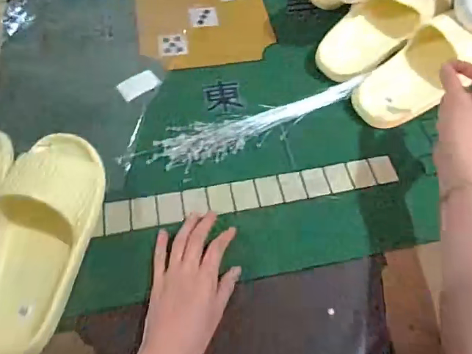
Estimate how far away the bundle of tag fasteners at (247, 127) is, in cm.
58.4
